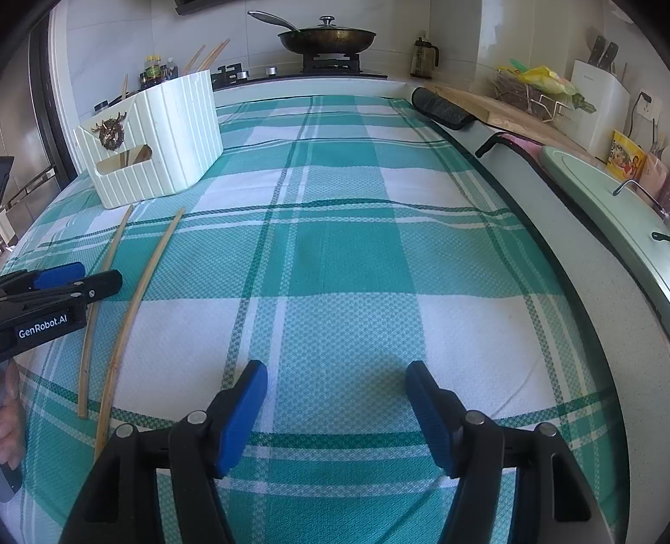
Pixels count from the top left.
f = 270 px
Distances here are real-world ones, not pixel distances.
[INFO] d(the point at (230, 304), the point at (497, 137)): 0.277m
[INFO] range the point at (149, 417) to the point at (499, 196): 0.320m
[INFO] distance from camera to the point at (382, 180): 0.242m
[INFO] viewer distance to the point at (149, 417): 0.095m
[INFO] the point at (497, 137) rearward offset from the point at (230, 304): 0.062m
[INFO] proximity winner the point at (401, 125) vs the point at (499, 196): the point at (499, 196)
